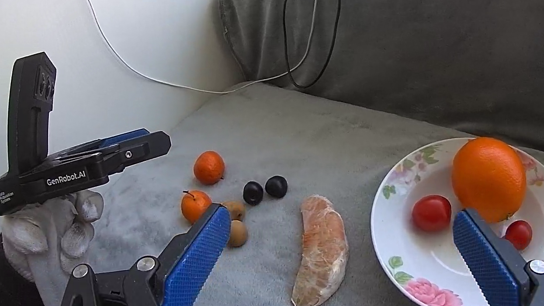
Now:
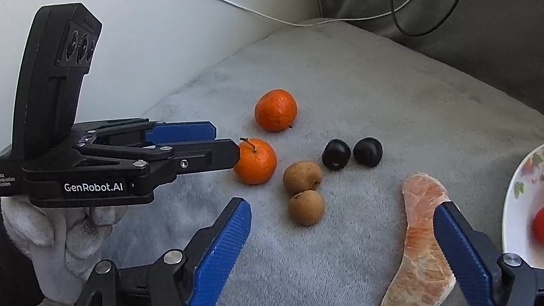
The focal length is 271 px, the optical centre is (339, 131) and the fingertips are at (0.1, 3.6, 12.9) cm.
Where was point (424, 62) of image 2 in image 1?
[324, 105]
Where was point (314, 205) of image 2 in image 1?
[239, 231]
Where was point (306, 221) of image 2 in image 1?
[236, 243]
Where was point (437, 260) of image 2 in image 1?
[322, 253]
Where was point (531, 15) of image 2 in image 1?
[400, 43]
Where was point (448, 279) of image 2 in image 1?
[331, 265]
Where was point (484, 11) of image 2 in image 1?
[362, 50]
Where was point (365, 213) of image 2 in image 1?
[277, 231]
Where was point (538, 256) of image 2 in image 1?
[420, 242]
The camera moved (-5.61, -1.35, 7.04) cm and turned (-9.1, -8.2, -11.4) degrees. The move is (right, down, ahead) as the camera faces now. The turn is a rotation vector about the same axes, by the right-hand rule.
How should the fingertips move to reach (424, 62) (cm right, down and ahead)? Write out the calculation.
Same point in image 1: (324, 105)
Lens distortion: too large to triangulate
Depth ≈ 30.5 cm
Right of the camera ≈ 10.2 cm
Down from the camera ≈ -8.2 cm
Offset = (right, down, depth) − fingertips = (10.2, -8.2, 30.5) − (0.1, 3.6, 12.9) = (10.1, -11.8, 17.6) cm
Would the fingertips close on that exact spot? no
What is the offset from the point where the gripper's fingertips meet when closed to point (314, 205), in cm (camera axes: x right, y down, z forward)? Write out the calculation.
Same point in image 1: (239, 231)
Lens distortion: too large to triangulate
Depth ≈ 17.6 cm
Right of the camera ≈ -1.7 cm
Down from the camera ≈ 5.0 cm
Offset = (right, down, depth) − fingertips = (-1.7, 5.0, 17.6) − (0.1, 3.6, 12.9) = (-1.8, 1.4, 4.7) cm
Would the fingertips close on that exact spot? no
